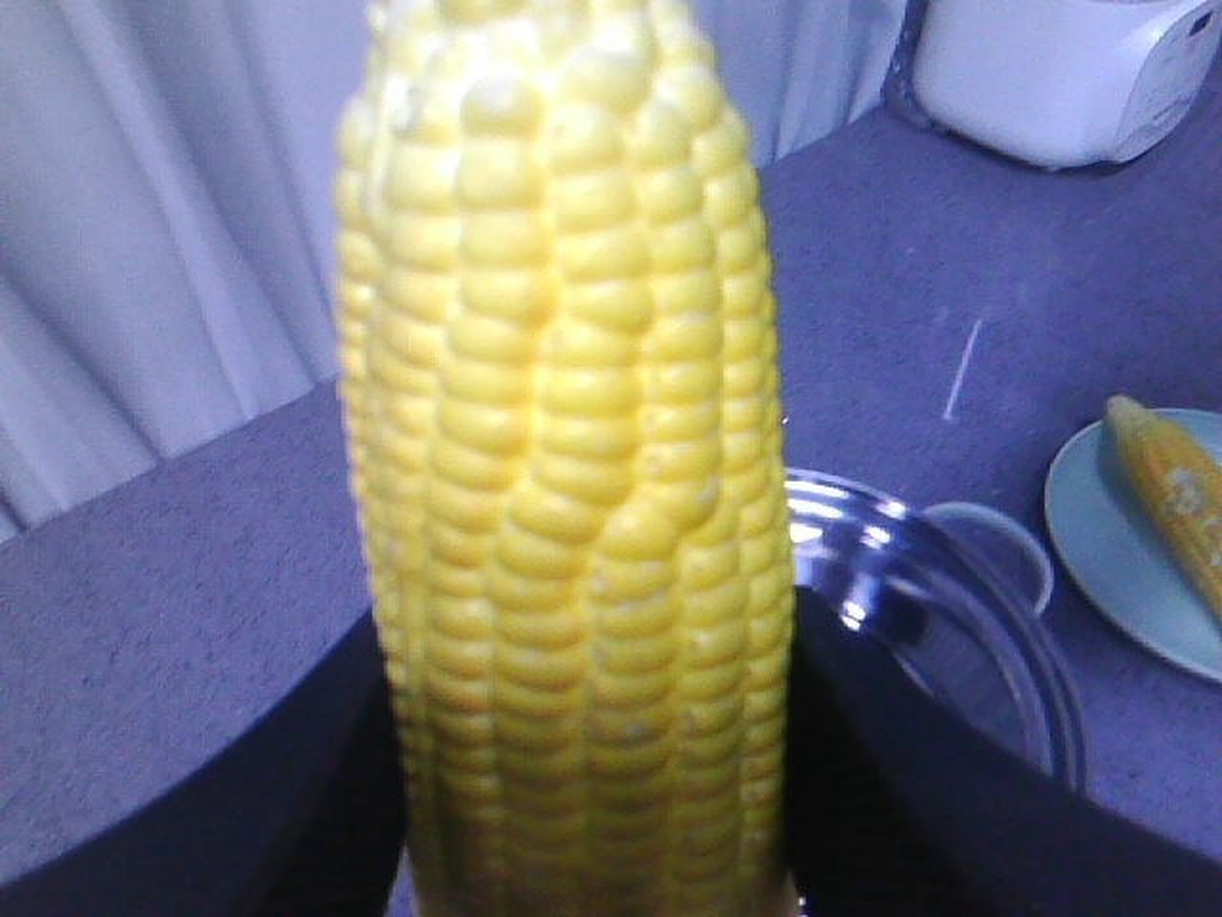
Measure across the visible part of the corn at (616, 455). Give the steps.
Actual size ≈ 4.3 cm
Edges: (351, 473), (780, 444)
Size in the image = √((780 - 351)² + (473 - 444)²) = 430 px
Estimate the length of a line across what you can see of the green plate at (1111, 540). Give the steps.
Actual size ≈ 14.3 cm
Edges: (1060, 451), (1183, 667)
Size in the image = √((1183 - 1060)² + (667 - 451)²) = 249 px
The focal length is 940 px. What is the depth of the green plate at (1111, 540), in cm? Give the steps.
Distance = focal length × actual size / size in the image = 940 × 14.3 / 249 = 54.0 cm
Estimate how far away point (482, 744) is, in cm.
8.2
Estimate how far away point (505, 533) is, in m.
0.08
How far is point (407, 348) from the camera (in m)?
0.08
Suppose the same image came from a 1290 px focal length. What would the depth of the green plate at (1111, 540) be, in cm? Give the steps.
Distance = focal length × actual size / size in the image = 1290 × 14.3 / 249 = 74.1 cm
